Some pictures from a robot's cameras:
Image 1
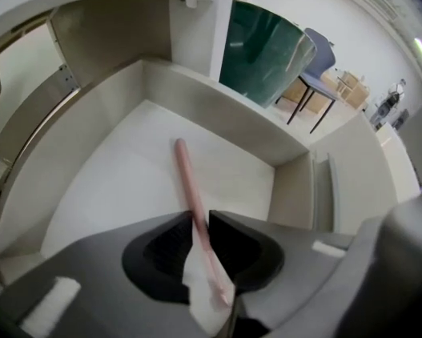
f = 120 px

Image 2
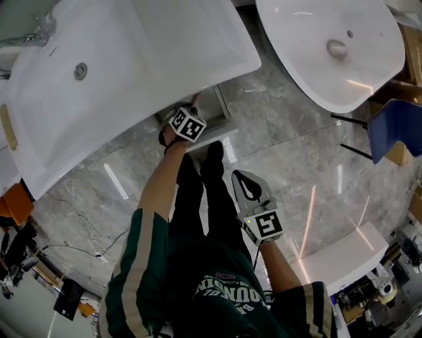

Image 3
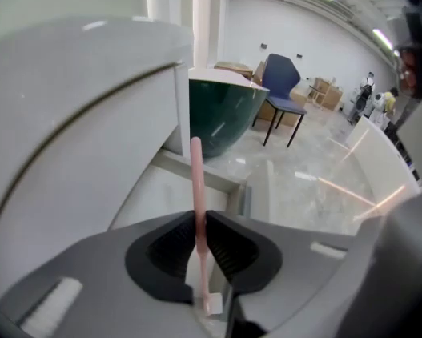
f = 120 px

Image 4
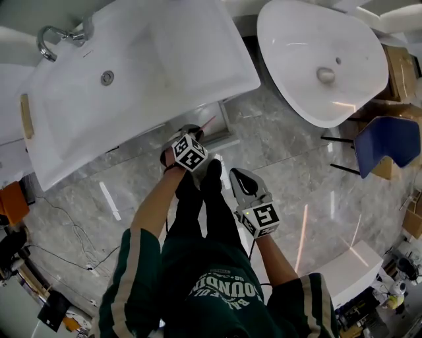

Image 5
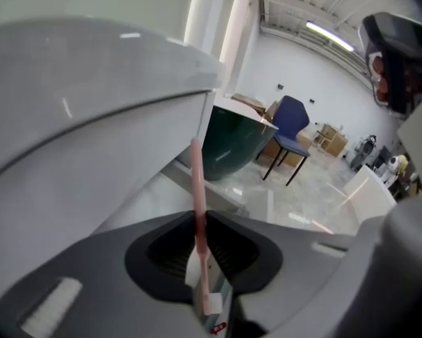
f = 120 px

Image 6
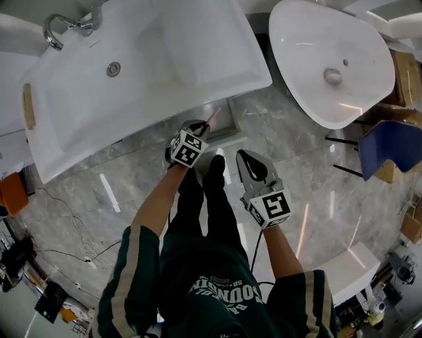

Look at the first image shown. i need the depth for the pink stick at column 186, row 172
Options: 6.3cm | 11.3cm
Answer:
11.3cm
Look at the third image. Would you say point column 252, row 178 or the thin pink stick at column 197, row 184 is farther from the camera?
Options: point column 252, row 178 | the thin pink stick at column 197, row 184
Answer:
point column 252, row 178
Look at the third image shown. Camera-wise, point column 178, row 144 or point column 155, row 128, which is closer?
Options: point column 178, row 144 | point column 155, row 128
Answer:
point column 155, row 128
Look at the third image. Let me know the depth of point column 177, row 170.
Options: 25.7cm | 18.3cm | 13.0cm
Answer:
25.7cm
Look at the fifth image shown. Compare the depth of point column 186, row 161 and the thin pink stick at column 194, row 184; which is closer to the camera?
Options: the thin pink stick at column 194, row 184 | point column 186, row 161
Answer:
the thin pink stick at column 194, row 184
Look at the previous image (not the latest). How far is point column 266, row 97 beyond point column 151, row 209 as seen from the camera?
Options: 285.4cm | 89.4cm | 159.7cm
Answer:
285.4cm
